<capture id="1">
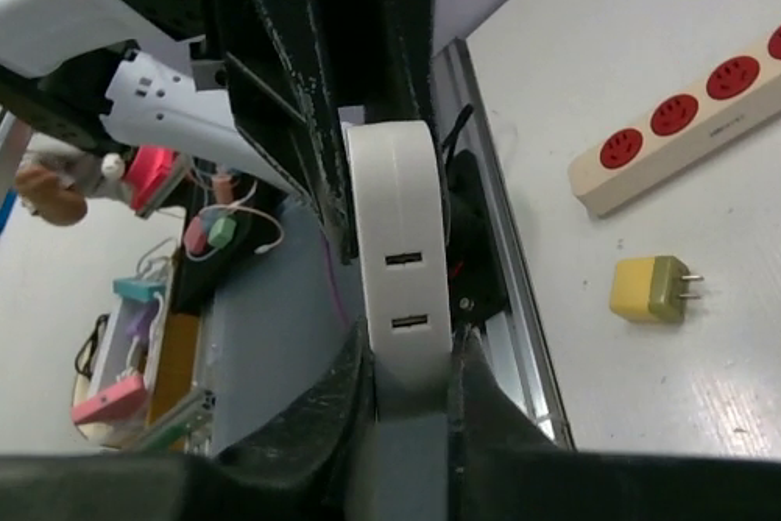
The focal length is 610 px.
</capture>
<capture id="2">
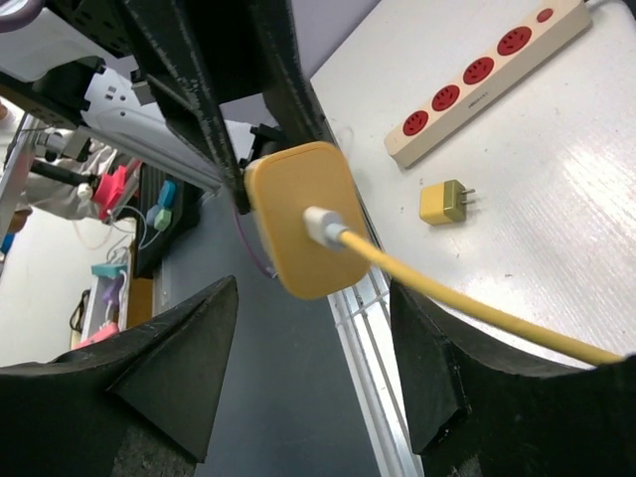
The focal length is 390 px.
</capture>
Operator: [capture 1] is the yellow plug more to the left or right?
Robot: right
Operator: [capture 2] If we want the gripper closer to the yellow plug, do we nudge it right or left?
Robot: right
